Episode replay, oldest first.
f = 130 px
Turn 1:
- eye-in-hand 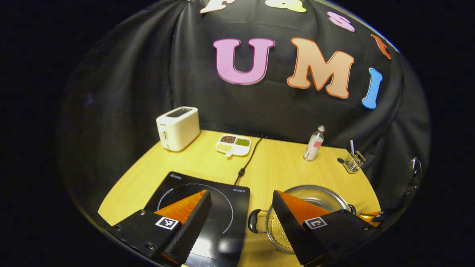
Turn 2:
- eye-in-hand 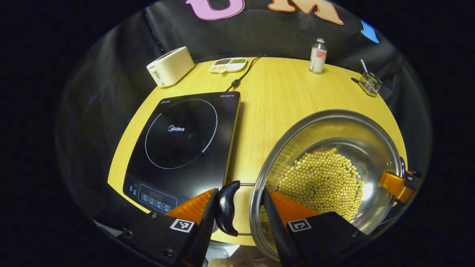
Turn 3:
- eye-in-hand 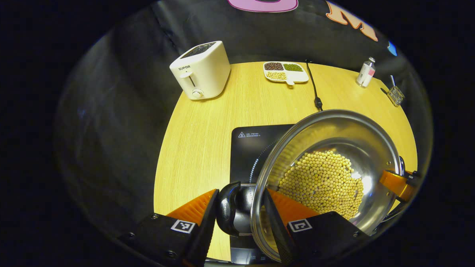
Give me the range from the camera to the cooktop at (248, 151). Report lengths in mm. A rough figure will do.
222
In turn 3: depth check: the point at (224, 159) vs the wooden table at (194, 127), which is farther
wooden table at (194, 127)
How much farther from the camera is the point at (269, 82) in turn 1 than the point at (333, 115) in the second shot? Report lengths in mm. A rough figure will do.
376
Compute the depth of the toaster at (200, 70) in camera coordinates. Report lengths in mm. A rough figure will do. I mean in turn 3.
274
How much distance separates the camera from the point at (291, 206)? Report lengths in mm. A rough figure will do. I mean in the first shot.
94
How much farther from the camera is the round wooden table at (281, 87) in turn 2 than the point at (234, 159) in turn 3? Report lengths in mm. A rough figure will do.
142
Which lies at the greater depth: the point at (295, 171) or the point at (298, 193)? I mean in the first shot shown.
point at (295, 171)
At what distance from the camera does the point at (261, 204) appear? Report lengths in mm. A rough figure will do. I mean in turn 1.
312
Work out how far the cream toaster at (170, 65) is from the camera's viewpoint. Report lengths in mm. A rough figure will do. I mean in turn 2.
417
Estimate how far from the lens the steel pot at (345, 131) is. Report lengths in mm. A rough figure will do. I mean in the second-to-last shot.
149
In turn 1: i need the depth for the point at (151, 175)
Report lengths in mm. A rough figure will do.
377
